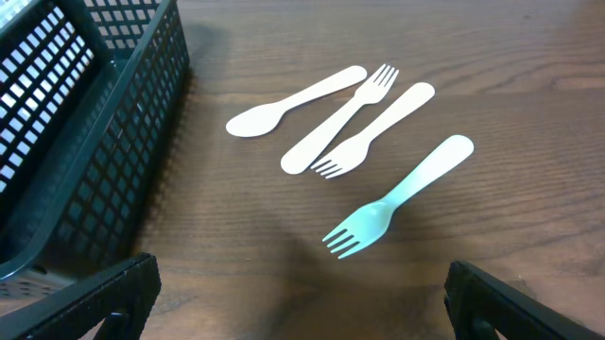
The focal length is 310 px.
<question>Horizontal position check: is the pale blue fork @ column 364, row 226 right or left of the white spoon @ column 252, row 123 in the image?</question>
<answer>right</answer>
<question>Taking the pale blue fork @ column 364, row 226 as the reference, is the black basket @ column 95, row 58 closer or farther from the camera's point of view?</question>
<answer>farther</answer>
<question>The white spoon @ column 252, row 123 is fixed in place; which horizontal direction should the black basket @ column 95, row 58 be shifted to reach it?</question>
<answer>right</answer>
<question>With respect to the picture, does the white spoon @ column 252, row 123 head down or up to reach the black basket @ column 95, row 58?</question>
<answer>up</answer>
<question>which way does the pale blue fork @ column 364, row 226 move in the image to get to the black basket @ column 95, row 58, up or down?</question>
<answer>up</answer>
